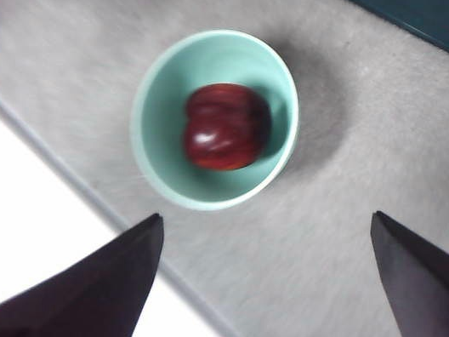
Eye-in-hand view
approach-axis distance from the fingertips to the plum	13.8 centimetres
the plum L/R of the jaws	Left
